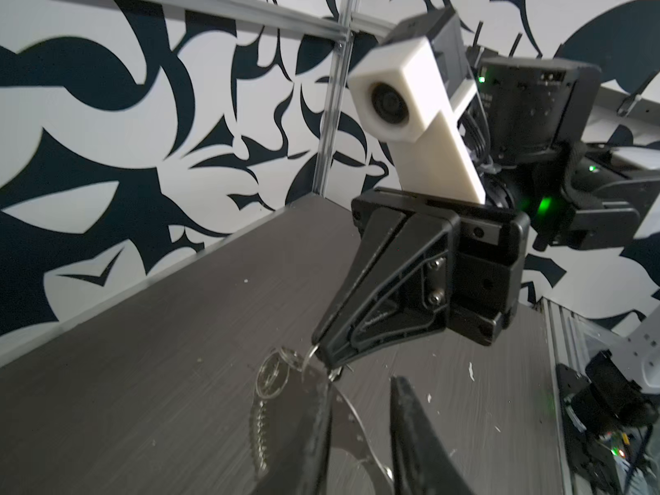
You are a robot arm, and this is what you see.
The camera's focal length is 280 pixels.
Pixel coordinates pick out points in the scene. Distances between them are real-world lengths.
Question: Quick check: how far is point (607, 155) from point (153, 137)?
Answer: 0.575 meters or so.

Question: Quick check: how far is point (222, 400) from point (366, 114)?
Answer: 0.406 meters or so.

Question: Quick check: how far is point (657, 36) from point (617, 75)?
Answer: 0.069 meters or so.

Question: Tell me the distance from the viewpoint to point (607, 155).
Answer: 0.211 meters from the camera.

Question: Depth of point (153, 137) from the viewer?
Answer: I'd estimate 0.458 meters.

